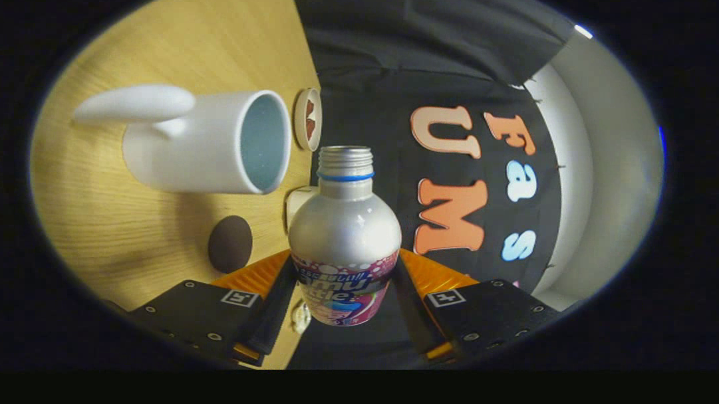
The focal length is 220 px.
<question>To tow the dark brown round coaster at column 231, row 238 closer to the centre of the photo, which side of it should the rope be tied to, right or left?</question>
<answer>right</answer>
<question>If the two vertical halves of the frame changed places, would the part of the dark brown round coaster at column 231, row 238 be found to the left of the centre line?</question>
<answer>no</answer>
